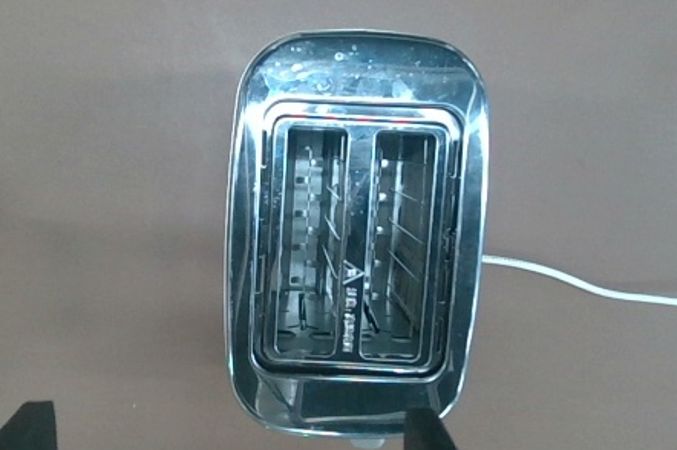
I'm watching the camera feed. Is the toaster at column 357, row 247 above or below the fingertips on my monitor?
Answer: In the image, the toaster at column 357, row 247 is above the fingertips.
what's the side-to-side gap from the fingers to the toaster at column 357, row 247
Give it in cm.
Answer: Just about 6.2 centimeters right.
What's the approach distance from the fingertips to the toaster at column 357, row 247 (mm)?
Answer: Something like 197 millimeters.
